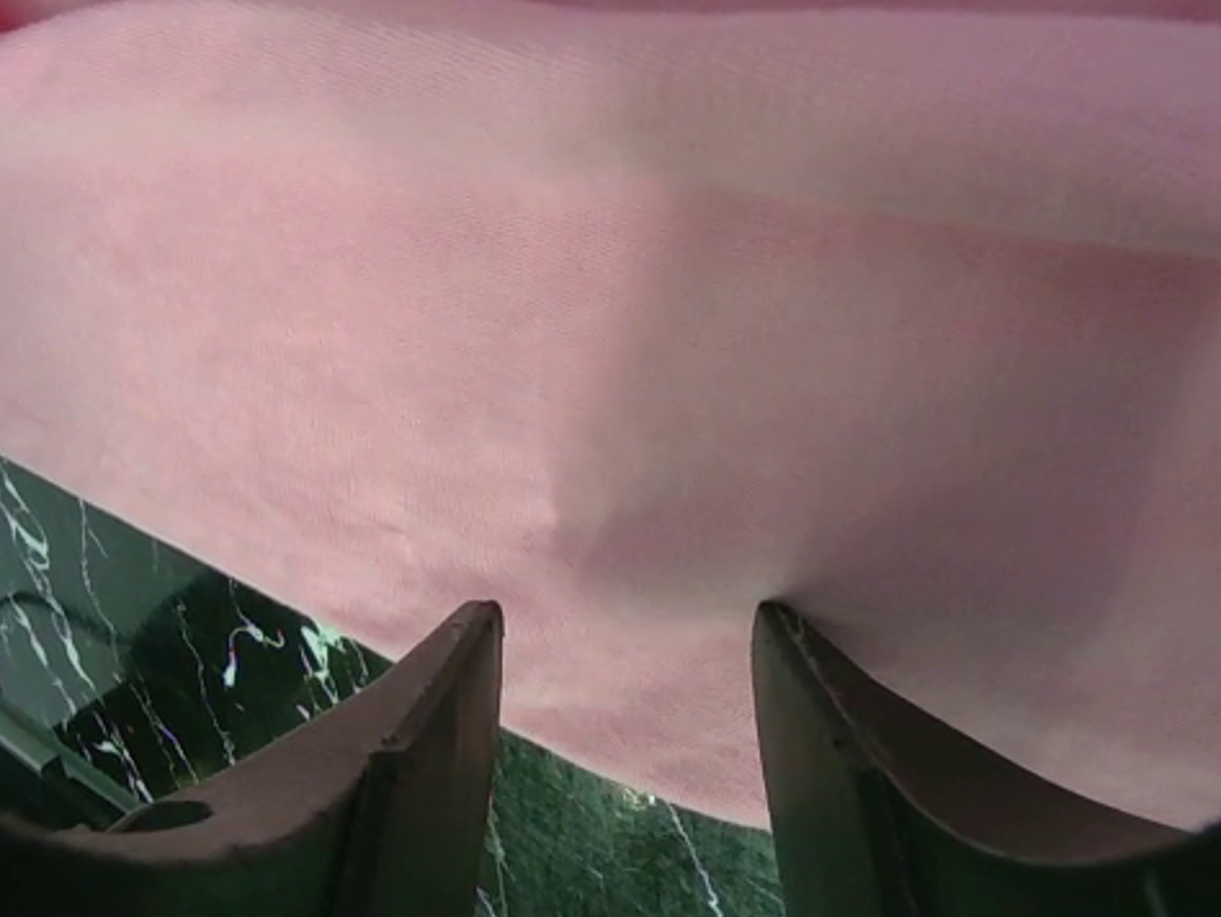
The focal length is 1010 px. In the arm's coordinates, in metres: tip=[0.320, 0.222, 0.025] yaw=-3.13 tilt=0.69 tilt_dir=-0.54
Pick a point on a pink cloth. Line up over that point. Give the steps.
Pink cloth: pixel (931, 256)
Where the gripper would land: (677, 578)
Gap right in the picture ≈ 0.034 m
Gap up in the picture ≈ 0.058 m
Picture right, in the arm's axes = (cos(yaw), sin(yaw)) = (cos(-3.13), sin(-3.13)) = (-1.000, -0.012)
Picture up, in the arm's axes = (-sin(yaw), cos(yaw)) = (0.012, -1.000)
Move = gap right × picture right + gap up × picture up = 0.034 × (-1.000, -0.012) + 0.058 × (0.012, -1.000) = (-0.033, -0.058) m
Target = tip + move = (0.320, 0.222) + (-0.033, -0.058) = (0.287, 0.164) m
Distance to move = √((-0.033)² + (-0.058)²) = 0.067 m
Lined up to begin with (within 0.02 m)? 0.067 ≥ 0.02, so no
